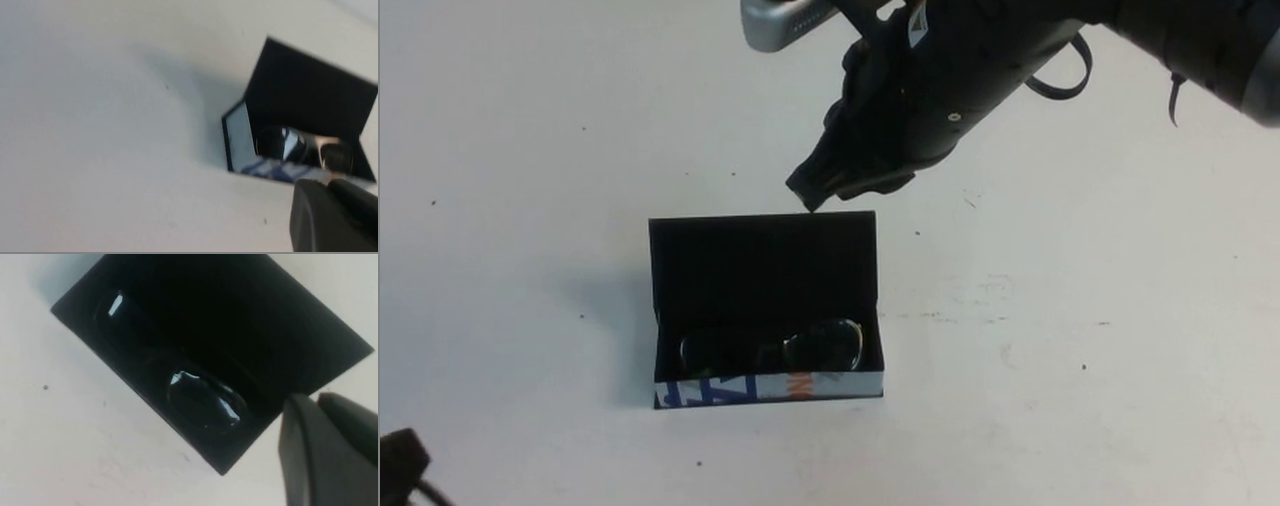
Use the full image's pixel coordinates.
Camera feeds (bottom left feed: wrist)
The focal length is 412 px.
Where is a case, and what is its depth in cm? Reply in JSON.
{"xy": [296, 322], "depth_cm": 27.1}
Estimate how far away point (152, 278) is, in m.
0.288
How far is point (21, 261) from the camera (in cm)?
33.5
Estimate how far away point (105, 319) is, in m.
0.291
